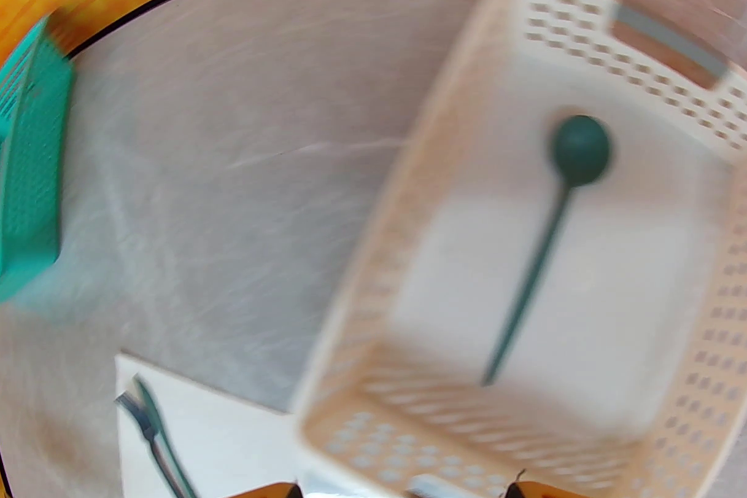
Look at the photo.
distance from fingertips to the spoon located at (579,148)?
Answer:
It measures 21.6 centimeters.
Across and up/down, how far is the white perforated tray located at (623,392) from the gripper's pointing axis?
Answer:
Move 14.4 centimeters to the right and 8.1 centimeters down.
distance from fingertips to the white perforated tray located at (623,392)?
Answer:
It measures 20.0 centimeters.
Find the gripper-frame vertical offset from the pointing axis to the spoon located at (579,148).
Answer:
In gripper coordinates, the vertical correction needed to align with the spoon located at (579,148) is 5.7 centimeters up.
